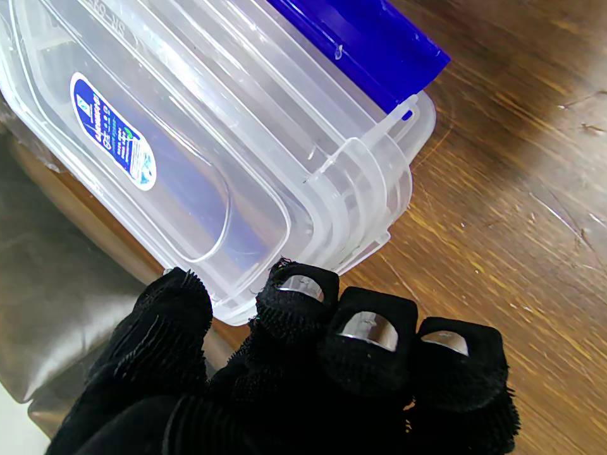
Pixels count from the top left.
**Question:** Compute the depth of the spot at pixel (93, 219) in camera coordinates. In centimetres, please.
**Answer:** 46.7 centimetres

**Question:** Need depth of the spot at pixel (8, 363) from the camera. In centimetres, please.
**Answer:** 33.6 centimetres

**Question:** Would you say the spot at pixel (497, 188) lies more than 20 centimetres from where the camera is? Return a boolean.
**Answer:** false

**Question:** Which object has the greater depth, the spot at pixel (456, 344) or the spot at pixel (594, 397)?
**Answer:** the spot at pixel (594, 397)

